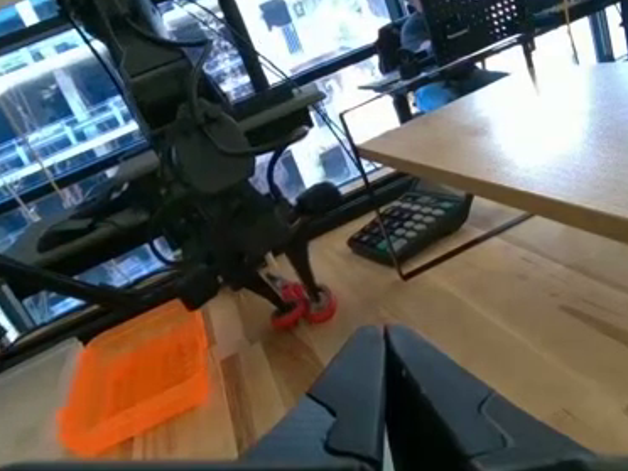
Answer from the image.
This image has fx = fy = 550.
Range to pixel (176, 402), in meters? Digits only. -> 0.473
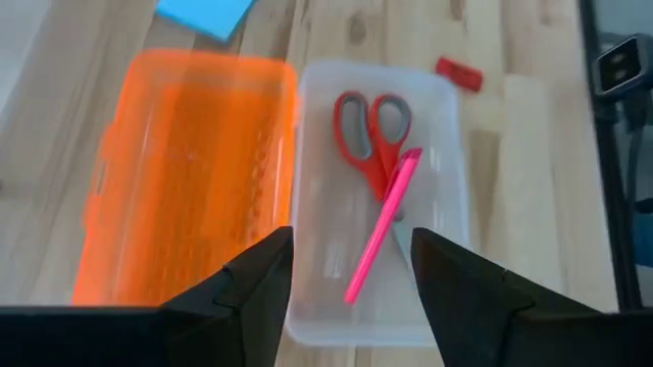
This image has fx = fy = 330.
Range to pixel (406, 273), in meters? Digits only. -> 0.274
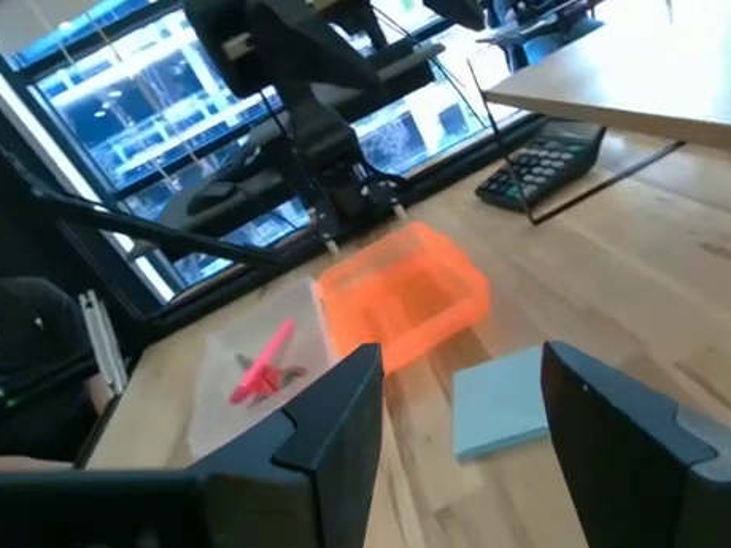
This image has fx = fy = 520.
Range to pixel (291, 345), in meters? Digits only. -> 0.548
